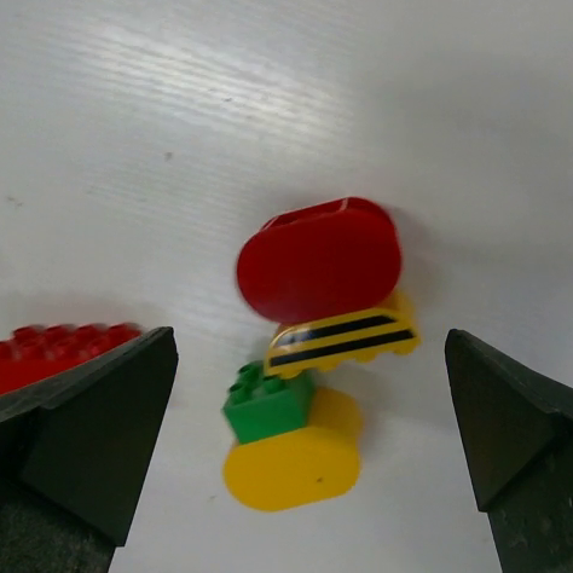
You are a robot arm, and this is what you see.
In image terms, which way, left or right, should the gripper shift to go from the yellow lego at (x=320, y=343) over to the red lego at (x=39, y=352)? Left.
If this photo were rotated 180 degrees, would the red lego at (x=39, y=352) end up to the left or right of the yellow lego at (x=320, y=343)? Right.
